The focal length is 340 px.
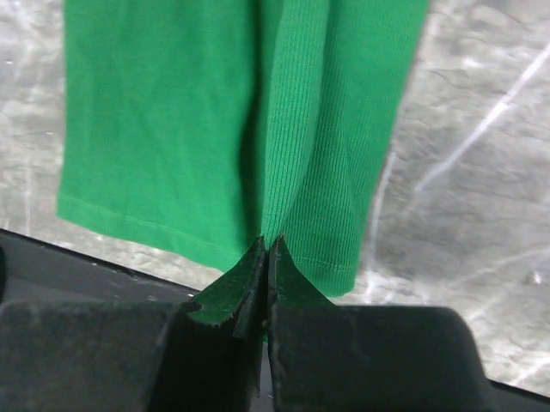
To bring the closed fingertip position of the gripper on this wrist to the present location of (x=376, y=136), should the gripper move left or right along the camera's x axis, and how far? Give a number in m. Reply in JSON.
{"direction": "right", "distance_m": 0.053}

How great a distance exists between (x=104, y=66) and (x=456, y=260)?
0.729 ft

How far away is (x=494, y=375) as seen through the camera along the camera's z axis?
0.680ft

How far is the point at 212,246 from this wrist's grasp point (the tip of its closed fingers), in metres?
0.056

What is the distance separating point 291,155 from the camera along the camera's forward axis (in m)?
0.141

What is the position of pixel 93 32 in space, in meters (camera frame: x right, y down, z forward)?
(-0.100, -0.092, 0.178)

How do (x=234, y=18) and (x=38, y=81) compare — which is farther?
(x=38, y=81)

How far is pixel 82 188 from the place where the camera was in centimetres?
20.7

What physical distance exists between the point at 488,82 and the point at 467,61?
1.4 cm

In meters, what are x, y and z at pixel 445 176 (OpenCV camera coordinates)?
(0.085, -0.014, 0.175)

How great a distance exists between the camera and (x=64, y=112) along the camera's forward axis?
203mm

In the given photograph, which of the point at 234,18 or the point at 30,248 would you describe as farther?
the point at 30,248

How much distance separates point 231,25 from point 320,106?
58 mm

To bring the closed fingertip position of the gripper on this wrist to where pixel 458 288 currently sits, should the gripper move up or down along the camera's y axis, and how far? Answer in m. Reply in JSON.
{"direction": "down", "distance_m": 0.030}

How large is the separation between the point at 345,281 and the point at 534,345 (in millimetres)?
120

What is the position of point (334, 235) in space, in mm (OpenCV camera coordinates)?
(28, 17, 178)

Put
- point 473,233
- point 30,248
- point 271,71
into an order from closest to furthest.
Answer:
point 271,71 → point 473,233 → point 30,248

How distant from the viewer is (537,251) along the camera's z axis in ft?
0.584

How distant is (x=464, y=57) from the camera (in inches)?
6.13

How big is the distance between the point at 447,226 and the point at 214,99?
0.463 ft

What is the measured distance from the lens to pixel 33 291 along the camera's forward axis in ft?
0.834

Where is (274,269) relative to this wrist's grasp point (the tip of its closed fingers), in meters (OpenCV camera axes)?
(0.003, 0.002, -0.045)

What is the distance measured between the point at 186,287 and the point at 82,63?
0.488 feet

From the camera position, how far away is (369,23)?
15.2cm

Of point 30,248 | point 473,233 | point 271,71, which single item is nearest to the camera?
point 271,71

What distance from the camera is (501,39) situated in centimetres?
15.1

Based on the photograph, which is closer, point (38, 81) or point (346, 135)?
point (346, 135)
